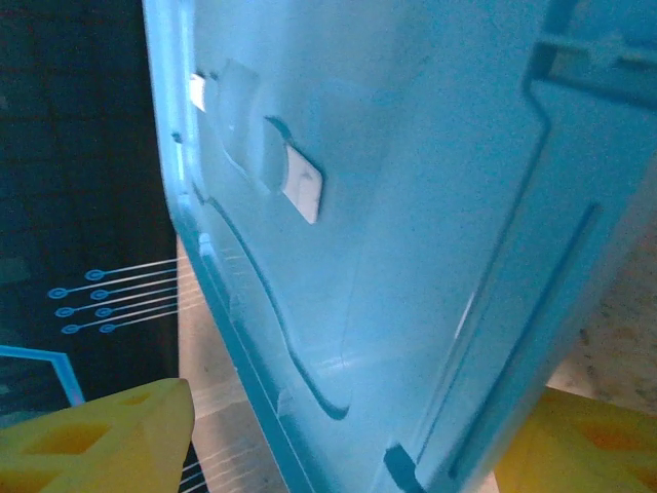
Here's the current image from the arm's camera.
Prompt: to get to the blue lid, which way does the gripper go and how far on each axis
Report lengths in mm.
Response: 21 right, 38 up and 43 forward

